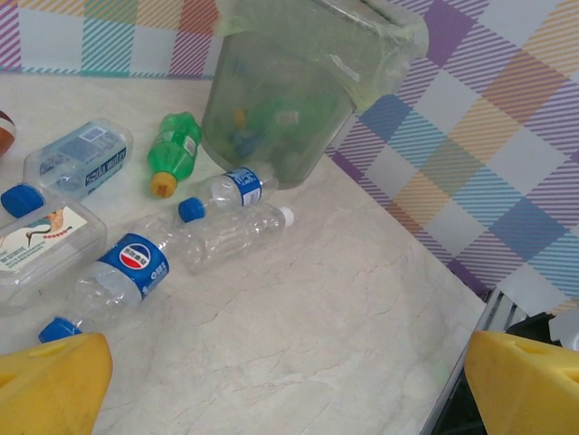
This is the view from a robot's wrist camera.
To lose sight of the blue-labelled bottle at pixel [71, 167] as quickly as possible by panning, which way should the camera go, left or right?
(A) left
(B) right
-> (B) right
Suppose the image were accidentally flipped horizontally. Would the blue-labelled bottle at pixel [71, 167] then show up to the left or right of the green Sprite bottle at pixel [172, 156]?
(A) right
(B) left
-> (A) right
